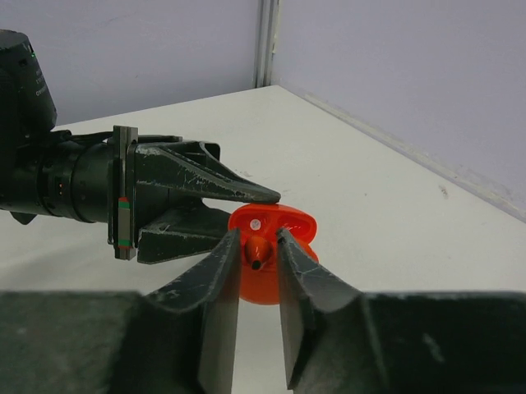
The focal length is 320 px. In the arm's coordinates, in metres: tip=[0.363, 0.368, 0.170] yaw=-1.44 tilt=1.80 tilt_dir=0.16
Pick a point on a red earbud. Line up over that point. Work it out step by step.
Red earbud: pixel (257, 247)
Going straight down, the gripper lands at: (255, 255)
Offset right in the picture ≈ 0.001 m
Offset up in the picture ≈ 0.004 m
Picture right, in the arm's axes = (cos(yaw), sin(yaw)) = (cos(-1.44), sin(-1.44)) = (0.130, -0.991)
Picture up, in the arm's axes = (-sin(yaw), cos(yaw)) = (0.991, 0.130)
Move = offset right · picture right + offset up · picture up = 0.001 · (0.130, -0.991) + 0.004 · (0.991, 0.130) = (0.004, 0.000) m
Goal = tip + move = (0.363, 0.368) + (0.004, 0.000) = (0.367, 0.368) m
Length of the move = √(0.004² + 0.000²) = 0.004 m
Lined up before moving (within 0.02 m)? 0.004 < 0.02, so yes
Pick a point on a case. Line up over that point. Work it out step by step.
Case: pixel (283, 220)
Going straight down, the gripper lands at: (255, 255)
Offset right in the picture ≈ 0.014 m
Offset up in the picture ≈ 0.019 m
Picture right, in the arm's axes = (cos(yaw), sin(yaw)) = (cos(-1.44), sin(-1.44)) = (0.130, -0.991)
Picture up, in the arm's axes = (-sin(yaw), cos(yaw)) = (0.991, 0.130)
Move = offset right · picture right + offset up · picture up = 0.014 · (0.130, -0.991) + 0.019 · (0.991, 0.130) = (0.021, -0.011) m
Goal = tip + move = (0.363, 0.368) + (0.021, -0.011) = (0.384, 0.357) m
Length of the move = √(0.021² + (-0.011)²) = 0.024 m
Lined up before moving (within 0.02 m)? 0.024 ≥ 0.02, so no
